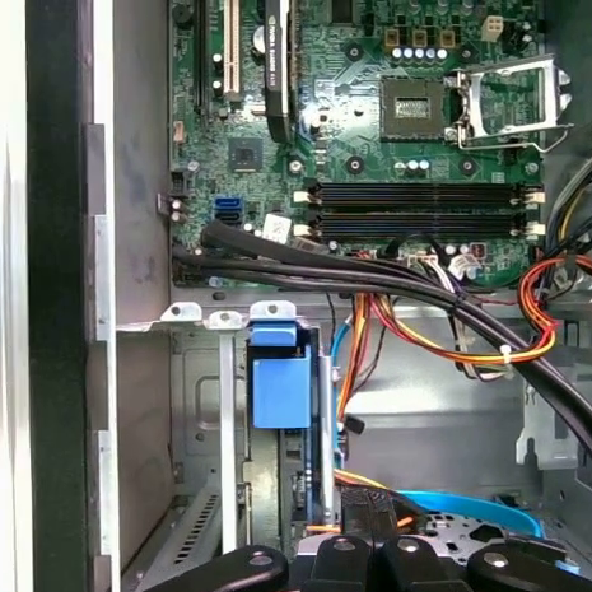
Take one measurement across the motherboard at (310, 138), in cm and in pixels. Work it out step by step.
Actual span: about 23.1 cm
Edge pixels: (172, 136), (525, 142)
Span in the image = sqrt((525 - 172)^2 + (142 - 136)^2) = 353 px
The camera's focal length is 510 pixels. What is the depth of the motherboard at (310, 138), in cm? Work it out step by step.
Distance from the camera = focal length * actual span / span in the image = 510 * 23.1 / 353 = 33.4 cm
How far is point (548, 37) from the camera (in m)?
0.336
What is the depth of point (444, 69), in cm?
33.2
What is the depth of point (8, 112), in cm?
33.5
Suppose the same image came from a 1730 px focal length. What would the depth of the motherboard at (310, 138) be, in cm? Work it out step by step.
Distance from the camera = focal length * actual span / span in the image = 1730 * 23.1 / 353 = 113.2 cm
